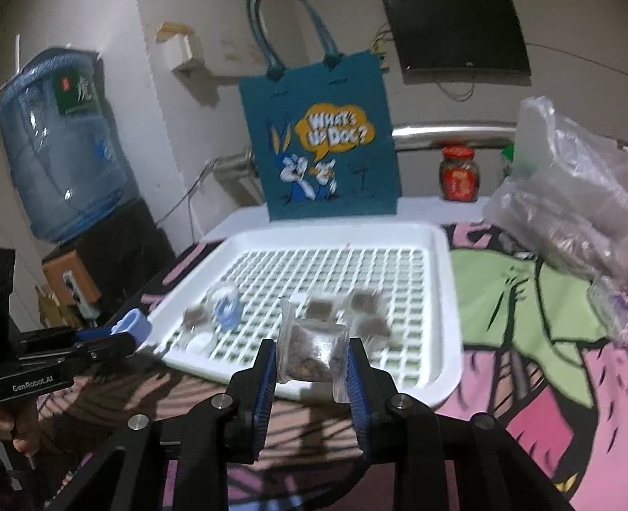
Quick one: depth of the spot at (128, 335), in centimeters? Approximately 18.1 centimeters.
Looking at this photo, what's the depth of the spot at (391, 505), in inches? Approximately 4.6 inches.
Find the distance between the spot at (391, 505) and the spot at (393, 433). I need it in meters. Roughly 0.114 meters in a straight line.
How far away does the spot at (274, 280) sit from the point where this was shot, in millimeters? Close to 351 millimeters.
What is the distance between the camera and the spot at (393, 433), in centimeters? 6.6 centimeters, roughly.
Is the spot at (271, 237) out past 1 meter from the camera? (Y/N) N
